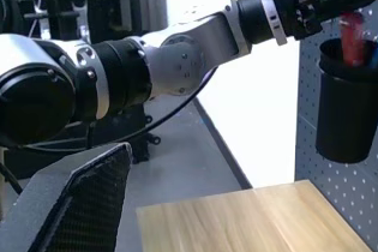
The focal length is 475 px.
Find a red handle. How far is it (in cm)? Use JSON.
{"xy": [353, 36], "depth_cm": 43.8}
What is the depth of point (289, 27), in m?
0.431
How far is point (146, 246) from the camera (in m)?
0.646
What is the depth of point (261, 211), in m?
0.712
